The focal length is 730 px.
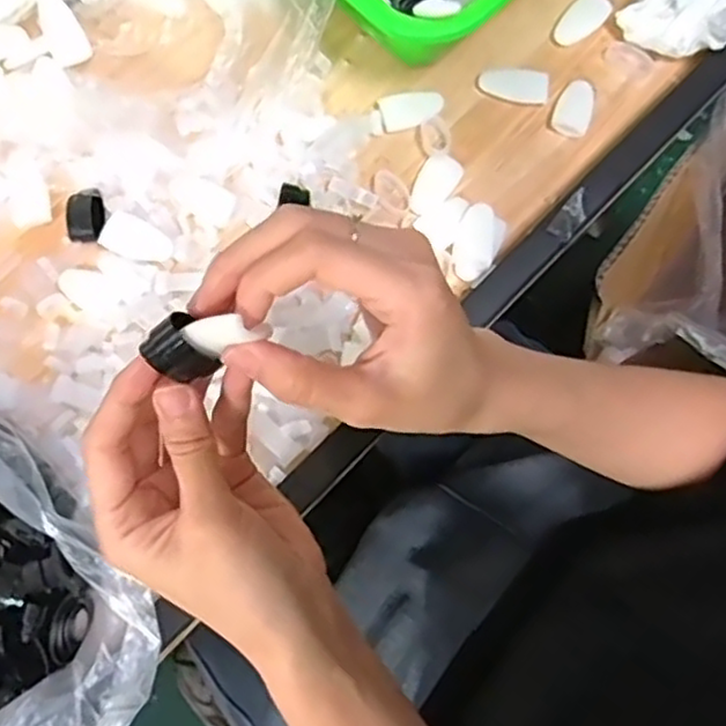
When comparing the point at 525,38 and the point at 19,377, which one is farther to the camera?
the point at 525,38

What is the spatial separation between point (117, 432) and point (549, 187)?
0.335 metres

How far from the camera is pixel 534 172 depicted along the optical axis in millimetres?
493

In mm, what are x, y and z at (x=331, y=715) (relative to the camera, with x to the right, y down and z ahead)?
(-14, 150, 314)

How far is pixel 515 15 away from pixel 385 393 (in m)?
0.376

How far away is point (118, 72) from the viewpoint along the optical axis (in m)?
0.496

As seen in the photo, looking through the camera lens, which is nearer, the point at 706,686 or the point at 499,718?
the point at 706,686

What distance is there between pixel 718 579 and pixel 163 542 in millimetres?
235

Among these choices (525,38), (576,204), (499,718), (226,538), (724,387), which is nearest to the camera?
(226,538)

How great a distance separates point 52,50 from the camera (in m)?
0.477

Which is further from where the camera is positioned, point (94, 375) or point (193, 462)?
point (94, 375)

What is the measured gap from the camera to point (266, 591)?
11.04 inches

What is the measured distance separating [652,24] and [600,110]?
6.7cm

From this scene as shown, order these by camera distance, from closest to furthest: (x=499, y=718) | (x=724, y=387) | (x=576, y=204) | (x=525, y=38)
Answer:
(x=499, y=718) < (x=724, y=387) < (x=576, y=204) < (x=525, y=38)

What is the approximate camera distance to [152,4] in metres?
0.523

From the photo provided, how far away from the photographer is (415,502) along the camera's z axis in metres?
0.537

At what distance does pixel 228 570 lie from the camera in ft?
0.900

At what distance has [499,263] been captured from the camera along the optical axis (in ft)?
1.526

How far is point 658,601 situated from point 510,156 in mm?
292

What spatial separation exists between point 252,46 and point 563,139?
0.214 m

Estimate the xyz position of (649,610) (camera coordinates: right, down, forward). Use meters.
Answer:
(0.128, 0.112, 0.342)

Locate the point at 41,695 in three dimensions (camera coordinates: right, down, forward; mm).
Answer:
(-163, 167, 360)

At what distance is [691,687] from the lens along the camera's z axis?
11.60 inches
